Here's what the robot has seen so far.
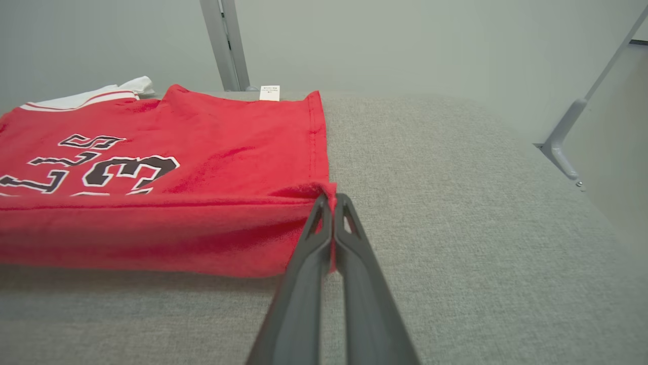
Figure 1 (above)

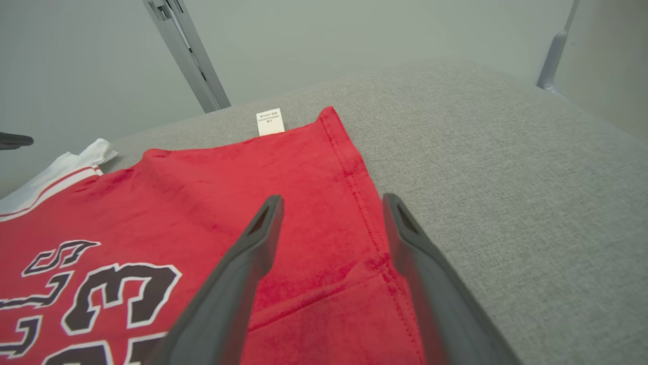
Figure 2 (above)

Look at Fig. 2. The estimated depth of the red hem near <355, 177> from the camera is 196 millimeters.
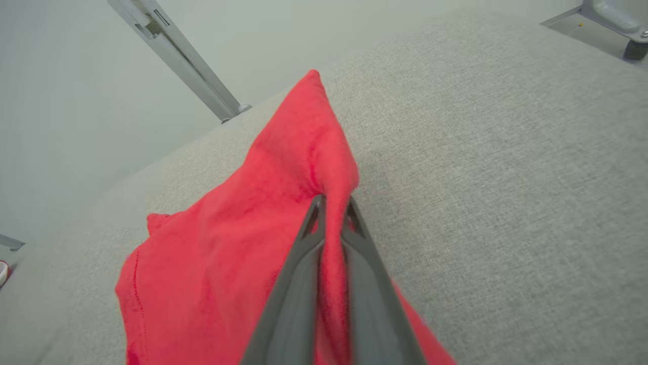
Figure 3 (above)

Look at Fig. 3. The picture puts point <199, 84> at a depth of 616 millimeters.
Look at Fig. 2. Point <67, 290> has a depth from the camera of 167 millimeters.
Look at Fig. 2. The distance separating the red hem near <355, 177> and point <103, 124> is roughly 764 millimeters.
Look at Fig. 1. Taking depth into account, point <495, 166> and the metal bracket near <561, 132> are 741 millimeters apart.
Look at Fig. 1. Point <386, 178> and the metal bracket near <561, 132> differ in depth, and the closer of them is point <386, 178>.
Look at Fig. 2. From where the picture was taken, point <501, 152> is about 200 millimeters away.
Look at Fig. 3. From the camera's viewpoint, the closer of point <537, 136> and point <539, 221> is point <539, 221>.
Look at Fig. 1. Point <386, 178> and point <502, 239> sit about 103 millimeters from each other.
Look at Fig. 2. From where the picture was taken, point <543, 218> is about 156 millimeters away.
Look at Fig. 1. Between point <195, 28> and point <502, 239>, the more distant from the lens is point <195, 28>.
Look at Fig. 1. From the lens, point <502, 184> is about 241 millimeters away.
